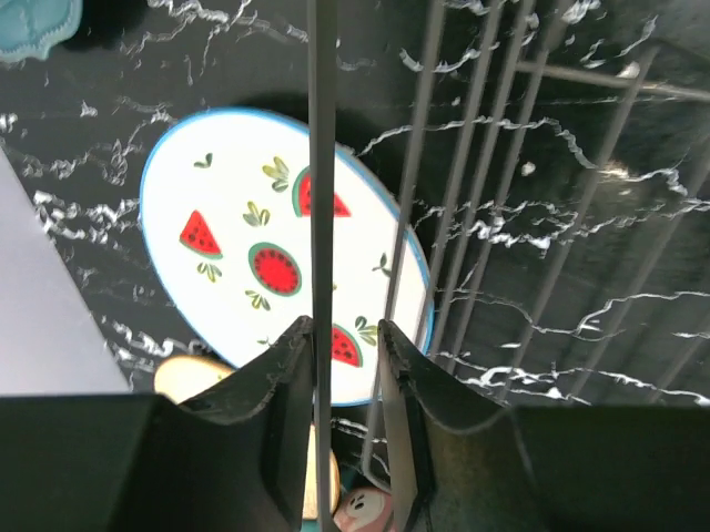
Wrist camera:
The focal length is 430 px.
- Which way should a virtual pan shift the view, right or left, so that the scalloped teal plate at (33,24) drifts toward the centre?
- left
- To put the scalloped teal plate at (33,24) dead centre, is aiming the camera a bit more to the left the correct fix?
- yes
